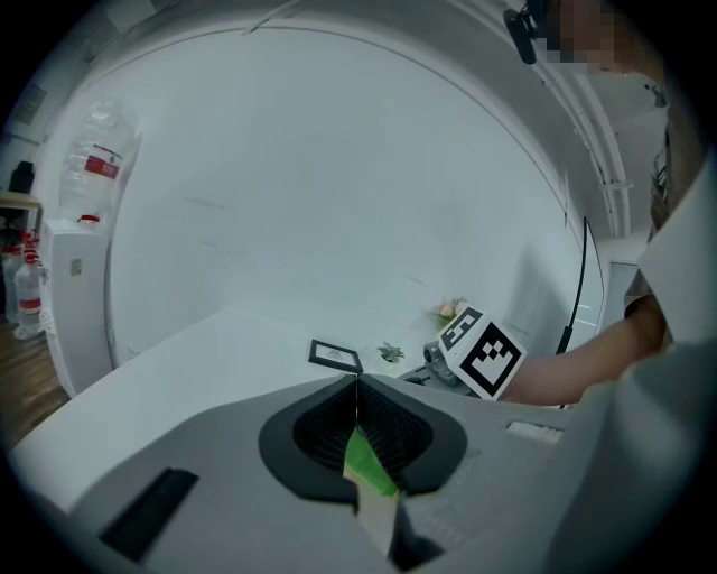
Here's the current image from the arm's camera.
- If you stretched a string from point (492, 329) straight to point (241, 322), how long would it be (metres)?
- Around 0.573 m, point to point.
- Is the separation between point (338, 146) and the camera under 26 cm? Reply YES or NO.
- NO
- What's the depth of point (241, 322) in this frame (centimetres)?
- I'd estimate 44.3 cm.
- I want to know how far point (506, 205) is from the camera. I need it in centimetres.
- Point (506, 205) sits about 63.3 cm away.
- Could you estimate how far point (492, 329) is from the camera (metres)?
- Estimated at 0.128 m.
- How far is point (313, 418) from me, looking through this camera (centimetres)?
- Its depth is about 6.1 cm.
